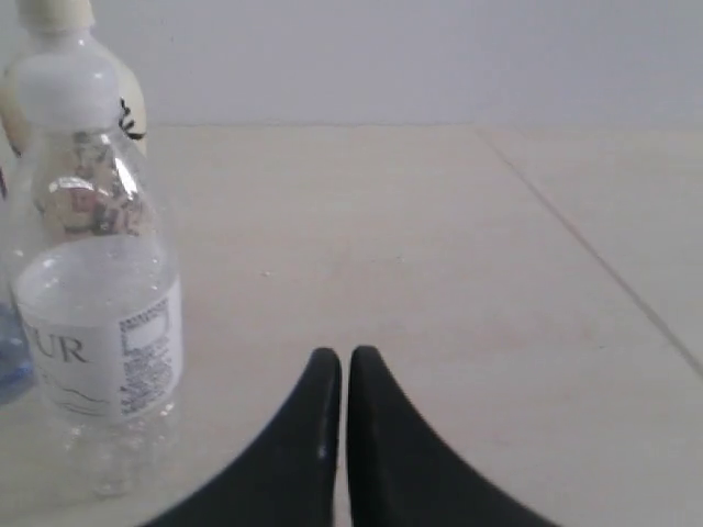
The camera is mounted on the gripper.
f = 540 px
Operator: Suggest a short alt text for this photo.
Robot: Bottles beside a robot gripper
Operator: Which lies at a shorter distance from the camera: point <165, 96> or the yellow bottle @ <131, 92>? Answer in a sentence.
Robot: That would be the yellow bottle @ <131, 92>.
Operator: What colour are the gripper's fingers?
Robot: Black
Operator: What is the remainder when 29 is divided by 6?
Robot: The remainder is 5, because 6 times 4 is 24 and 29 minus 24 is 5.
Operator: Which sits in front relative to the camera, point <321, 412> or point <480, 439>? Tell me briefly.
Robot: Point <321, 412>, it seems.
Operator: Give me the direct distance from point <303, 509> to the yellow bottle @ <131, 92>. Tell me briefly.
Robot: Close to 25.6 centimeters.
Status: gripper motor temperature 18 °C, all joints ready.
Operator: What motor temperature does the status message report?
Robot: 18 °C
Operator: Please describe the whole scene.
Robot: A clear plastic bottle with a white cap and a printed label stands on a pale surface at the left, with other items partly visible behind and beside it. Two dark gripper fingers reach in from the bottom edge. Most of the surface is empty, and a thin line runs across it on the right.
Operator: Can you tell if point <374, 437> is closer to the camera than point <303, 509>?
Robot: No
